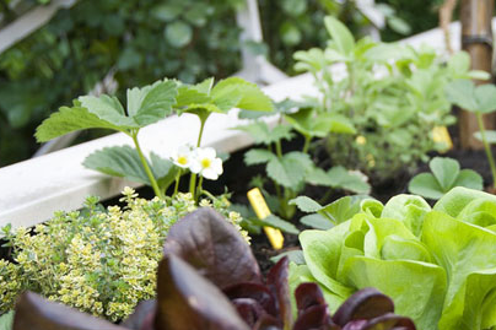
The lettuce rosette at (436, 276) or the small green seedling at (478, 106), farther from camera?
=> small green seedling
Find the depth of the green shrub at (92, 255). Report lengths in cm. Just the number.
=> 92.4
